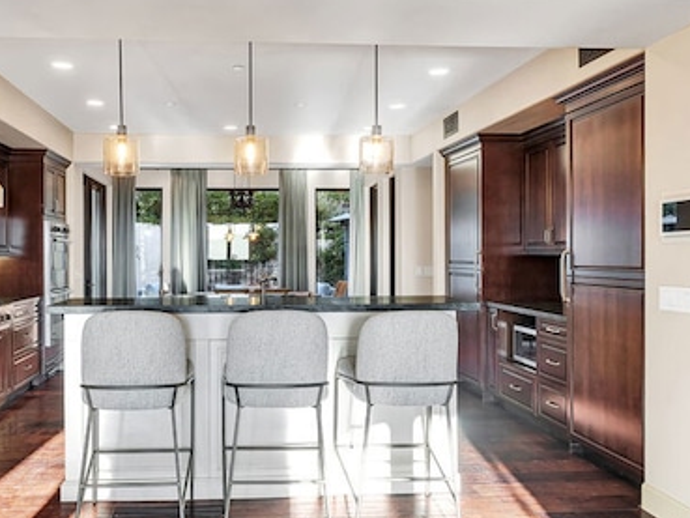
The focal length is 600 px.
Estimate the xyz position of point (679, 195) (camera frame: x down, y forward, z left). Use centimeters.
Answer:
(-31, 315, -159)

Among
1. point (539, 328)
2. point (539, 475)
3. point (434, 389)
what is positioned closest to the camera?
point (434, 389)

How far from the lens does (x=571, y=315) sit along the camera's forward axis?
429 centimetres

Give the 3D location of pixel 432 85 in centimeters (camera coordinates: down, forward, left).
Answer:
(-146, 519, -71)

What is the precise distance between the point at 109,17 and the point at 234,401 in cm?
189

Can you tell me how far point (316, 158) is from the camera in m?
7.24

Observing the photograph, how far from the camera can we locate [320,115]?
6165mm

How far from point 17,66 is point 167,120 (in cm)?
199

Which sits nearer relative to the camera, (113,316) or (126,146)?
(113,316)

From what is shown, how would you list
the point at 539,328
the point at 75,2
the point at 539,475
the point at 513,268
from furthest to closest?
the point at 513,268, the point at 539,328, the point at 539,475, the point at 75,2

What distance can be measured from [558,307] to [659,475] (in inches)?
72.2

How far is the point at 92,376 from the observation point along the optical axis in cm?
269

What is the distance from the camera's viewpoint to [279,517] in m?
3.07

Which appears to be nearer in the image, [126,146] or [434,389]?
[434,389]

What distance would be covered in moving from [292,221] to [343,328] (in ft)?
22.4

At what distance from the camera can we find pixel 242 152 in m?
3.94

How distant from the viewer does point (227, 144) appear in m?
7.00

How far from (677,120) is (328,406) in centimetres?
229

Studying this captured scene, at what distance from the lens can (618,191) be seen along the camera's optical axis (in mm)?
3810

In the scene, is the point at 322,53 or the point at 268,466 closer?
the point at 268,466

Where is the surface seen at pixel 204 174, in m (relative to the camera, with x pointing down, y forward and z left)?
(-1.42, 9.87, 2.38)

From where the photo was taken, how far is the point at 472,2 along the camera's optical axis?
2666mm

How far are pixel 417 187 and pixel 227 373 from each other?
5.37 meters
